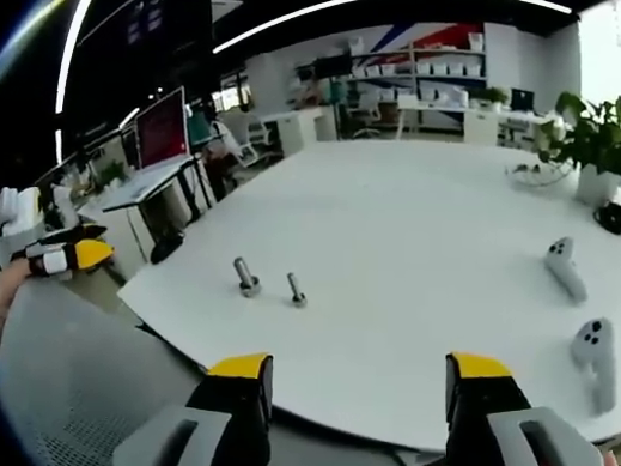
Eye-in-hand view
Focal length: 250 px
how far apart the stud seen at (245, 278) and point (256, 109)
[millimeters] Answer in JSON.
Answer: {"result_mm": 6750}
how far apart point (439, 38) and point (135, 292)
[millimeters] Answer in JSON.
Answer: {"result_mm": 6020}
how far apart point (551, 315) and point (159, 343)
[millimeters] Answer in JSON.
Answer: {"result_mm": 621}
how far apart point (351, 308) and point (190, 321)
[millimeters] Answer in JSON.
Answer: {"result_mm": 273}
closer to camera: the stud seen at (245, 278) or point (439, 38)? Answer in JSON.
Answer: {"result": "stud seen at (245, 278)"}
Distance from camera: which is greater, point (256, 109) or point (190, 321)? Answer in JSON.
Answer: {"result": "point (256, 109)"}
Say the depth of point (551, 315). [millimeters] Answer in JSON.
Answer: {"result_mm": 216}
